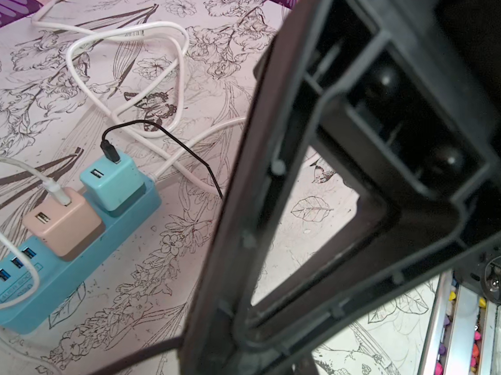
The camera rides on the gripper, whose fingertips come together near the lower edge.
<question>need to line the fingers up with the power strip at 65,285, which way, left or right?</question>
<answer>Left</answer>
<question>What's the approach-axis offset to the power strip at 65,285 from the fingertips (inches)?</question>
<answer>5.5 in</answer>
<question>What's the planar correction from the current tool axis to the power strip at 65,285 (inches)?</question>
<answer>Left 7.9 in / down 3.9 in</answer>
